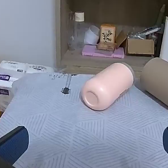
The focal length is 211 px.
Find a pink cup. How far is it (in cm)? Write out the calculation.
Pixel: (108, 85)
Endpoints: (97, 74), (118, 97)
Size in pixels = sqrt((118 - 97)^2 + (97 - 74)^2) = 31 px
Physical size ≈ 5.8 cm
Distance from the camera = focal length * physical size / size in pixels = 211 * 5.8 / 31 = 39.5 cm
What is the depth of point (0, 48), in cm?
117.6
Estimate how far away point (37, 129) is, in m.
0.319
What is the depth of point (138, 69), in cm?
77.5
